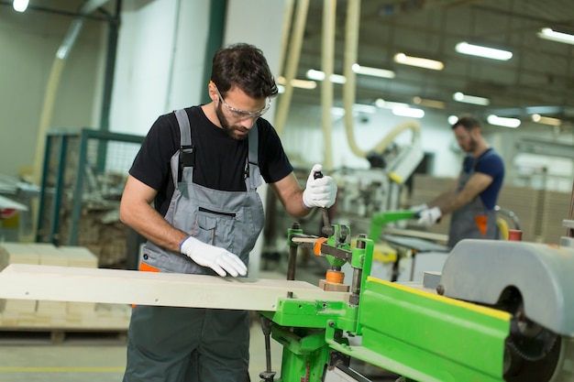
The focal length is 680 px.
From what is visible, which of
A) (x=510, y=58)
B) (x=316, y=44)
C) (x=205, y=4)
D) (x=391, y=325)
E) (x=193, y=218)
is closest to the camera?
(x=391, y=325)

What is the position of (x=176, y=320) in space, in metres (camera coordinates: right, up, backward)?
(-0.38, -0.44, -2.29)

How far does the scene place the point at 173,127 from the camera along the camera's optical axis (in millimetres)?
2357

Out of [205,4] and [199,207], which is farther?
[205,4]

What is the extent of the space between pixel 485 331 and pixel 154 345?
1186 mm

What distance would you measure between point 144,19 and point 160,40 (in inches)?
26.8

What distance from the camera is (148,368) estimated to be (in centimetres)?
231

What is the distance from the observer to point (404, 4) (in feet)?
32.3

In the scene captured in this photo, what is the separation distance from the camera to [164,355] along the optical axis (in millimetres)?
2318

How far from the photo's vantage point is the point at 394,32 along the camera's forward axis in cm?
1284

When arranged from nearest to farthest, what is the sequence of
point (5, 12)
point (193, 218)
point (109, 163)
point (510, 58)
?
point (193, 218) → point (109, 163) → point (5, 12) → point (510, 58)

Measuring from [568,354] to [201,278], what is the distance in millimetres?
1120

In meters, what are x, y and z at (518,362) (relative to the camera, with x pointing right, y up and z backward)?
(0.59, -0.44, -1.73)

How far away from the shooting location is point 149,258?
7.86ft

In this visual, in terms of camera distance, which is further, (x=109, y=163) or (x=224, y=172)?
(x=109, y=163)

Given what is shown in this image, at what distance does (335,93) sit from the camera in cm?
1781

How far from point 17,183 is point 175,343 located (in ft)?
19.8

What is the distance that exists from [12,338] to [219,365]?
2758 millimetres

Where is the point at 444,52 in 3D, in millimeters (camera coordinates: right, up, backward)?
(3006, 2647, -12914)

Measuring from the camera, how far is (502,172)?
5176 millimetres

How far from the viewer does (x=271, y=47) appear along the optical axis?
542 cm

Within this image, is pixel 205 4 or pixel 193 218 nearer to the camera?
pixel 193 218

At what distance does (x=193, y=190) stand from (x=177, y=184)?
6cm
